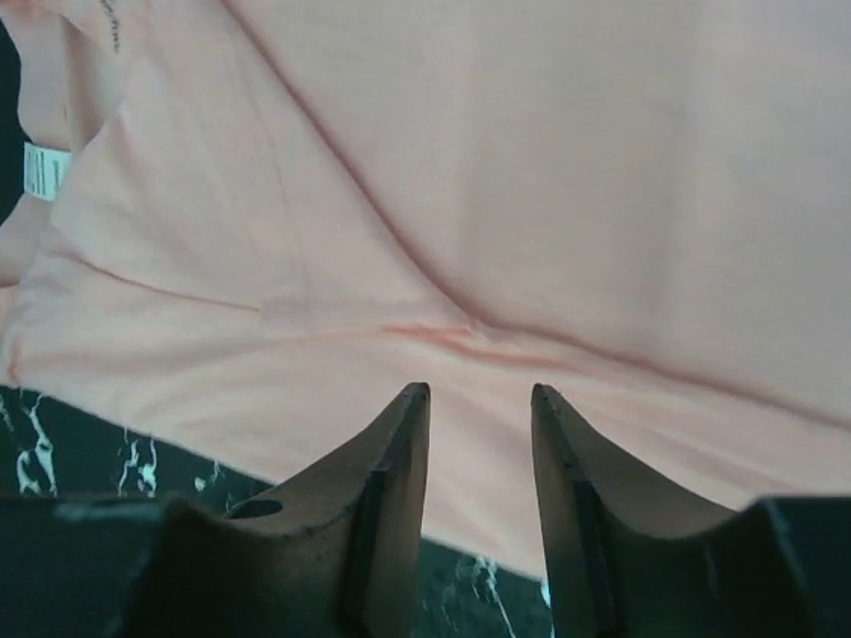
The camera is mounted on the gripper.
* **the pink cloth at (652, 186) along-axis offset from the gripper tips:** 11.2 cm
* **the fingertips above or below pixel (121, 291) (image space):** below
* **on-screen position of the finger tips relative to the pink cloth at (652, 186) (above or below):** below
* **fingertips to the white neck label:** 27.5 cm
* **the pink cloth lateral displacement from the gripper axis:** 6.9 cm right
